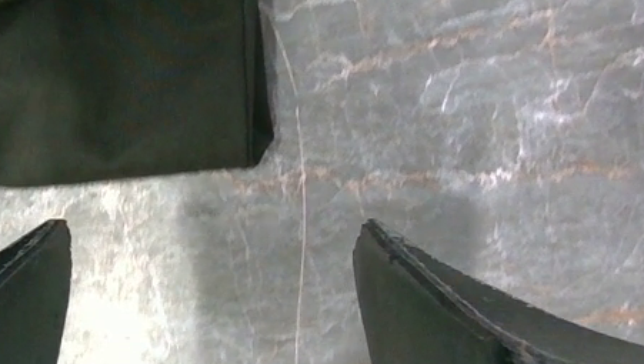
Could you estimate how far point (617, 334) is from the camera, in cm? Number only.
18.7
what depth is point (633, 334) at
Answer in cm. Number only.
18.7
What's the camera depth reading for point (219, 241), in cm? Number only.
19.0
